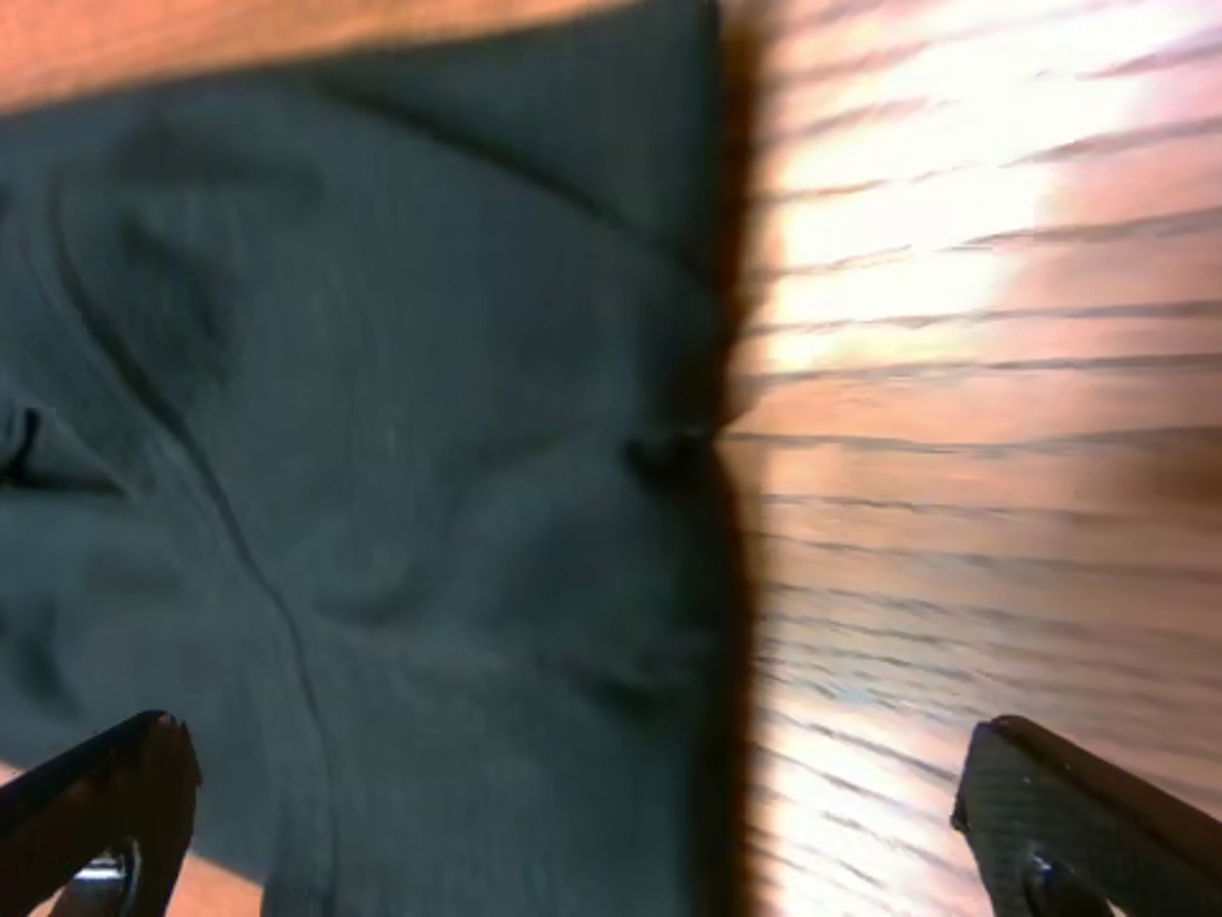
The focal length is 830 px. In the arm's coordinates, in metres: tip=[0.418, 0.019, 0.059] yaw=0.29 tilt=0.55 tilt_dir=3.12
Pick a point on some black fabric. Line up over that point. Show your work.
Black fabric: at (243, 421)
Where the gripper would land: (765, 561)
Error right in the picture: about -0.121 m
Error up in the picture: about 0.015 m
Picture right, in the arm's axes = (cos(yaw), sin(yaw)) = (cos(0.29), sin(0.29)) = (0.958, 0.286)
Picture up, in the arm's axes = (-sin(yaw), cos(yaw)) = (-0.286, 0.958)
Move = error right * picture right + error up * picture up = -0.121 * (0.958, 0.286) + 0.015 * (-0.286, 0.958) = (-0.120, -0.020) m
New position = tip + move = (0.418, 0.019) + (-0.120, -0.020) = (0.298, -0.001) m
Distance to move = sqrt((-0.120)^2 + (-0.020)^2) = 0.122 m
Lined up to begin with (within 0.02 m)? 0.122 >= 0.02, so no
